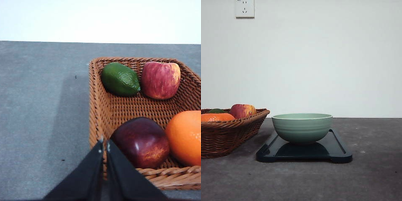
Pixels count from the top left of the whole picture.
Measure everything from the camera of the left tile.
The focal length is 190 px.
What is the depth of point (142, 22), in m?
0.671
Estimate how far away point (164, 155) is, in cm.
20.6
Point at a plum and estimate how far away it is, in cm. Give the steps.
Pixel: (141, 142)
Opposite edges: (126, 122), (161, 163)
Size in the image = √((161 − 126)² + (163 − 122)²) = 54 px
Real size ≈ 5.7 cm
Depth = focal length × real size / size in the image = 190 × 5.7 / 54 = 20.1 cm
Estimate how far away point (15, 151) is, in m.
0.265
